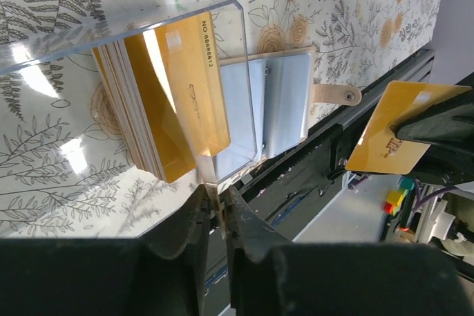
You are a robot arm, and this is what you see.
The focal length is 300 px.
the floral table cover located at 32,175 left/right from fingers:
10 cm to the left
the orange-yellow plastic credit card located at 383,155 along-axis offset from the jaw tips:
6 cm
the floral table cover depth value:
16 cm
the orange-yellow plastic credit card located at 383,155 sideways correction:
13 cm to the right
